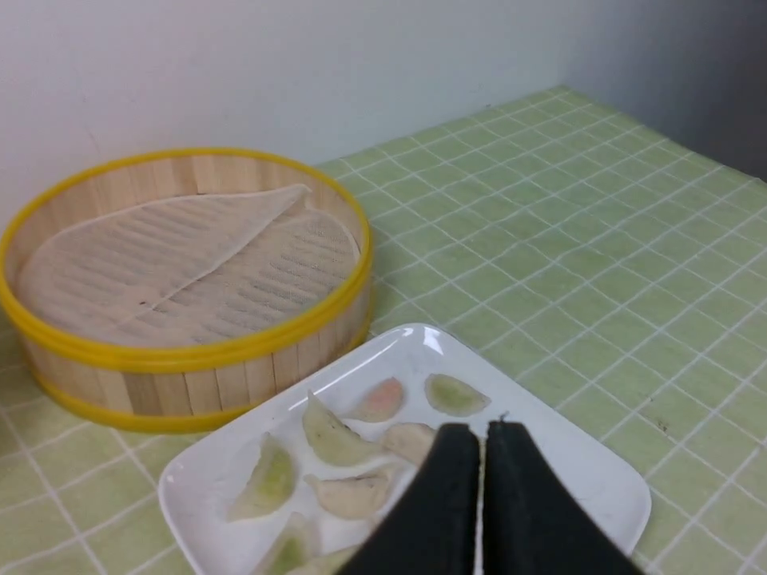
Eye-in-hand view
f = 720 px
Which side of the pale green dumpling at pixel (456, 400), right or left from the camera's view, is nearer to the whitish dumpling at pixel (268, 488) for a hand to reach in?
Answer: Left
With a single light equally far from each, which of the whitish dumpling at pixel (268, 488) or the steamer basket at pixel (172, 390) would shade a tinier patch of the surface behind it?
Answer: The whitish dumpling
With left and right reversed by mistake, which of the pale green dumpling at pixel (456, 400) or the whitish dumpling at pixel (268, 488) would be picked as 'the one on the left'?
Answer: The pale green dumpling
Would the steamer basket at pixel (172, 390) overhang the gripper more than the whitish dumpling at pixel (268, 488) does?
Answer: Yes
